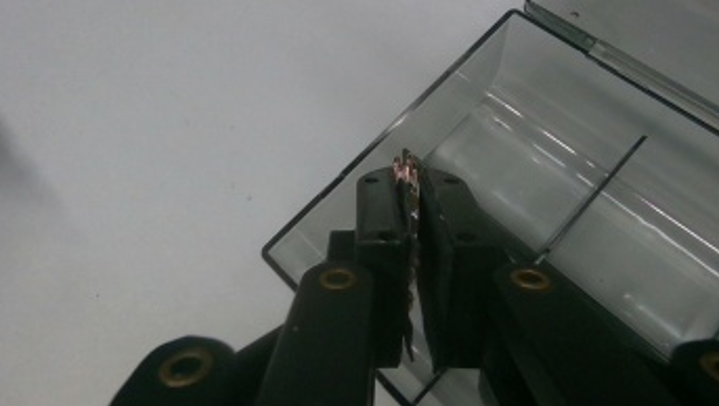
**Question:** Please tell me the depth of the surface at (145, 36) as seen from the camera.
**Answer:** 236mm

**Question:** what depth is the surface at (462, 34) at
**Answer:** 212mm

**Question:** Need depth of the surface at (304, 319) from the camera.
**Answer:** 64mm

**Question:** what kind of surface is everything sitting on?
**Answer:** a plain whitish-grey surface

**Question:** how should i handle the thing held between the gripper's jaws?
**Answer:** keep a gentle but steady grip on it, since it's thin and could slip out.

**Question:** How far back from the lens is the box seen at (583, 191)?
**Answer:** 178mm

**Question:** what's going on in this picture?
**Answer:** a black gripper is pinching a thin, shiny, copper-coloured item above an open clear plastic box with dividers.

